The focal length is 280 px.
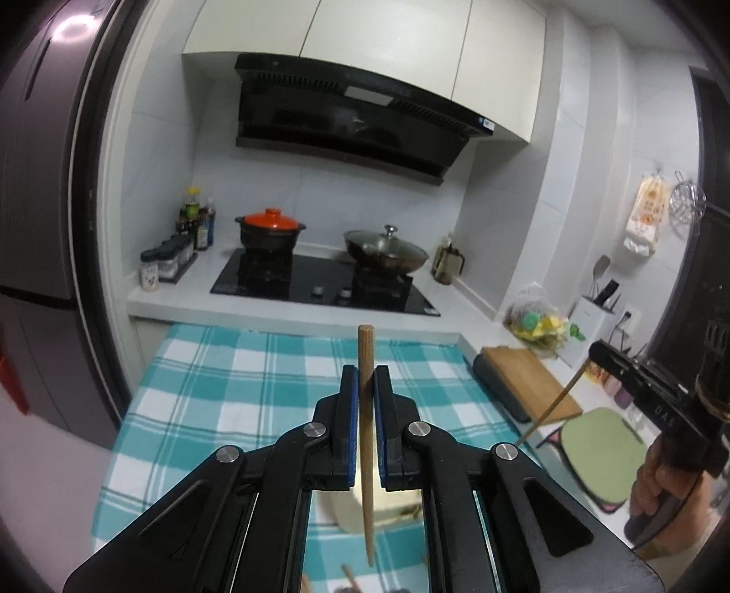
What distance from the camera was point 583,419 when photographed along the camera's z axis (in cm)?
52.5

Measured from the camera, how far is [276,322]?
2.337ft

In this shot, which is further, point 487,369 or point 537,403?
point 487,369

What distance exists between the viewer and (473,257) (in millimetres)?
1177

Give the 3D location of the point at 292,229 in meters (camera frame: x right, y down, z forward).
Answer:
(-0.226, -0.233, 0.866)

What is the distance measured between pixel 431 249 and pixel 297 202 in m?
0.689

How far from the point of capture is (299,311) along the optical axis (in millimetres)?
761

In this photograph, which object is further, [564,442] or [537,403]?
[537,403]

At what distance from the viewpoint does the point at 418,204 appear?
1.243 m

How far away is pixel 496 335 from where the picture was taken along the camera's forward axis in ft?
2.991

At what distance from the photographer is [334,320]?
0.765 meters

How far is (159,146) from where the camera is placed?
581mm

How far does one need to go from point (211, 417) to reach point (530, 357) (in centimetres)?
88.4

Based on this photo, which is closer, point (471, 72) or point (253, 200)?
point (471, 72)

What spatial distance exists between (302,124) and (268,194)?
0.344 meters

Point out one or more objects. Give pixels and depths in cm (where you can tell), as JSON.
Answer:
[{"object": "cream square plastic holder", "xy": [392, 506], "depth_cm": 26.7}, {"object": "teal checked tabletop", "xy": [255, 387], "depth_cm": 54.2}, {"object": "light wooden chopstick", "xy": [367, 437]}]

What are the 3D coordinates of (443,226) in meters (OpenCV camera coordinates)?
(0.400, -0.372, 1.321)

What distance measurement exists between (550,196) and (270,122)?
1051 mm
